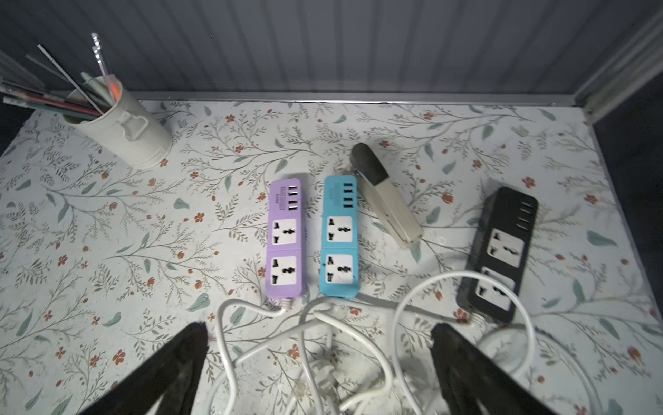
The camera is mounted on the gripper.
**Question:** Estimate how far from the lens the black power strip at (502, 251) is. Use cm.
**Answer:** 28.2

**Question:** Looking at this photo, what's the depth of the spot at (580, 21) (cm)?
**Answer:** 31.3

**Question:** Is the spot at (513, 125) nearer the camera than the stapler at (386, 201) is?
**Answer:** no

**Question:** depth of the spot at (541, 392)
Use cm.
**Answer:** 25.3

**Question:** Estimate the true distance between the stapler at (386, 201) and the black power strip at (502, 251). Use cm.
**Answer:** 14.8

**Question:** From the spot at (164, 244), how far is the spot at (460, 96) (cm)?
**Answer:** 54.9

